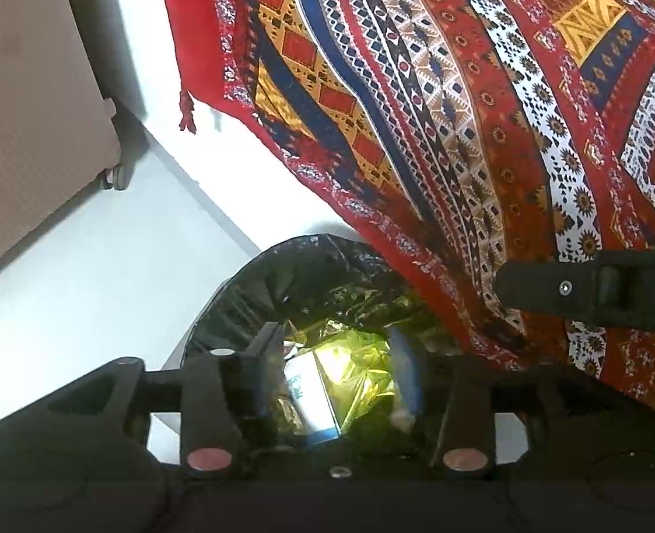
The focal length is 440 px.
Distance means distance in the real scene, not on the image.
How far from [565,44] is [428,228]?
0.605 feet

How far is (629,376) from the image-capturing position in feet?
0.825

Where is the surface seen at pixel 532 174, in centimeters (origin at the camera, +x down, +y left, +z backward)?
(-5.1, -11.7, -22.5)

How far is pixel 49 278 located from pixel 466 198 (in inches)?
33.29

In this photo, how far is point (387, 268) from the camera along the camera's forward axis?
44.7 cm

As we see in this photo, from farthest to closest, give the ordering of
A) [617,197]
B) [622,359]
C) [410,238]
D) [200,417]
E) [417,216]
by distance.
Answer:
[410,238]
[417,216]
[622,359]
[617,197]
[200,417]

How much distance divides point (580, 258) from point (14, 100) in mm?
717

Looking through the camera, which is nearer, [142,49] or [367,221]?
[367,221]

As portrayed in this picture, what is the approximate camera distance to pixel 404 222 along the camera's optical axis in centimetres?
34.9

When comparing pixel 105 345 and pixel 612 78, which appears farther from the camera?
pixel 105 345

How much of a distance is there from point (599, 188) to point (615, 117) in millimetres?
78

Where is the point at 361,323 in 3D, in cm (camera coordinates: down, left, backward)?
(7.6, -4.6, -57.8)

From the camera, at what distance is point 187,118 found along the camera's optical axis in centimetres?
49.2

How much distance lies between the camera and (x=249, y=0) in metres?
0.254

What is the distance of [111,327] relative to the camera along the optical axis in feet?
2.551

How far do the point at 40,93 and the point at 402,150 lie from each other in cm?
58.6

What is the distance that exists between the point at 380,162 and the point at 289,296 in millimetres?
272

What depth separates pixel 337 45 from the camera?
0.803ft

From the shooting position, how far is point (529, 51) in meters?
0.252

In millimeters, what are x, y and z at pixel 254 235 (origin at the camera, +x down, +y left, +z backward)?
(-51, 124, -728)

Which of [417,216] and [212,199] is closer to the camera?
[417,216]

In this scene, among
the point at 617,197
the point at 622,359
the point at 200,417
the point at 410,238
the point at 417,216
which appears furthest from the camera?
the point at 410,238

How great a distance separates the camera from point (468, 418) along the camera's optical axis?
7.3 centimetres
